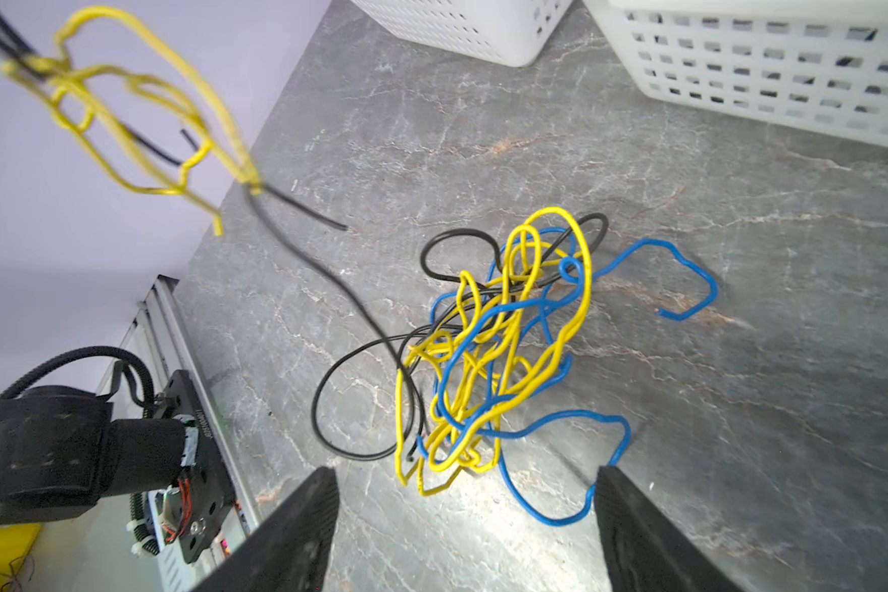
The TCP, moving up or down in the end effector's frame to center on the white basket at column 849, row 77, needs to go 0.097 metres up.
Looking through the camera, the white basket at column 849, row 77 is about 0.115 metres away.
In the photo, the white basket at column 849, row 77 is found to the right of the gripper.
